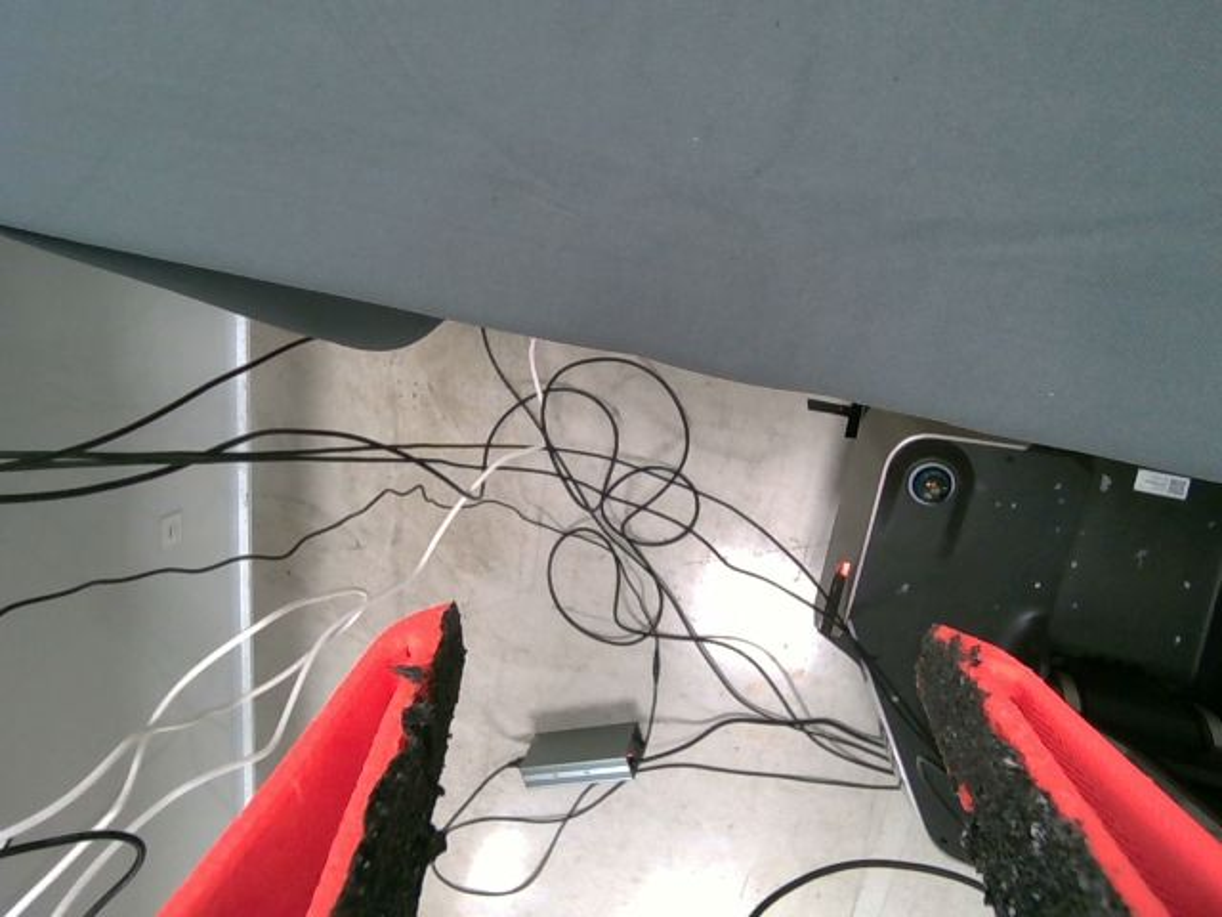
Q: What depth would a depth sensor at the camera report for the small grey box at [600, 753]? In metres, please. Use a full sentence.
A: The small grey box at [600, 753] lies at roughly 1.36m from the camera.
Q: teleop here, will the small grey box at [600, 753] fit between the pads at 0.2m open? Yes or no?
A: Yes.
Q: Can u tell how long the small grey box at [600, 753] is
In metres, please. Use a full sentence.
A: The real-world length of the small grey box at [600, 753] comes to approximately 0.23m.
